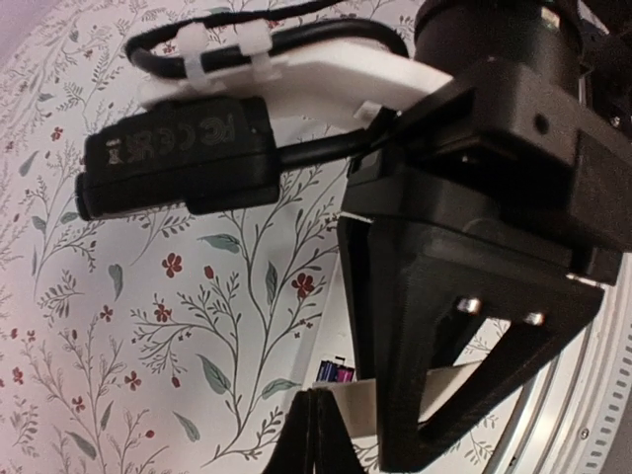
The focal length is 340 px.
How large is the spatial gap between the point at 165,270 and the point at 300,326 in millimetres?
105

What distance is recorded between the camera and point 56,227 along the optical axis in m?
0.237

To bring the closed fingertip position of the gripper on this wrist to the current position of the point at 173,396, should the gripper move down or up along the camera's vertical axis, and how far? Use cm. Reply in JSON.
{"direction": "down", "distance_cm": 6.3}

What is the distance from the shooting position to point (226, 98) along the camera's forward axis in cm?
6.7

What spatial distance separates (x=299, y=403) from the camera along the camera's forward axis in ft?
0.271

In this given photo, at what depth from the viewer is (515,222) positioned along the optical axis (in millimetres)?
61

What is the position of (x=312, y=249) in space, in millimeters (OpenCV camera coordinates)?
(-1, 12, 231)

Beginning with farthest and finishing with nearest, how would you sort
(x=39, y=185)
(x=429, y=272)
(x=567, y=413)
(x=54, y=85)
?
(x=54, y=85) > (x=39, y=185) > (x=567, y=413) > (x=429, y=272)

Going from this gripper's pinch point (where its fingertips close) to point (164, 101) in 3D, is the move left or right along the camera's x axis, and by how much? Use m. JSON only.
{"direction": "left", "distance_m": 0.034}

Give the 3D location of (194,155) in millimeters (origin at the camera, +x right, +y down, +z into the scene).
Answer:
(-25, -16, 66)

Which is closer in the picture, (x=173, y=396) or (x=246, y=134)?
(x=246, y=134)

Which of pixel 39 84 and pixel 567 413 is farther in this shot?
pixel 39 84

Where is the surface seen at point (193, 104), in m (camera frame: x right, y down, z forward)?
(-0.026, -0.028, 0.067)

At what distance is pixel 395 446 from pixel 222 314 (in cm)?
16.5

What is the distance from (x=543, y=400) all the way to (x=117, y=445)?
33.3 centimetres

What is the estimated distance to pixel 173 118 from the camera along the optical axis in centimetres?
6.6

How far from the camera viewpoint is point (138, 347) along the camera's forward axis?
213mm

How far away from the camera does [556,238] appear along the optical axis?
0.061 meters

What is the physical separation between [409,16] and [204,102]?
32.0cm

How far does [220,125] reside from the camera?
67mm

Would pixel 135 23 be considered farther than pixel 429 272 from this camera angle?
Yes

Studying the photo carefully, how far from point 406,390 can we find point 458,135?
0.058 metres

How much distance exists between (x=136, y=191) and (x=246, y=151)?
26mm

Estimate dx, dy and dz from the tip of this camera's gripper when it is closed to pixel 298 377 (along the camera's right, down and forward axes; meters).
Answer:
(-0.010, 0.044, 0.117)

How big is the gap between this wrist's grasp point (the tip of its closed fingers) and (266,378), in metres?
0.129

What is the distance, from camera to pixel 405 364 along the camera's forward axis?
0.228 feet

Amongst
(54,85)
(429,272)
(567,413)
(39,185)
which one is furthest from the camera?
(54,85)
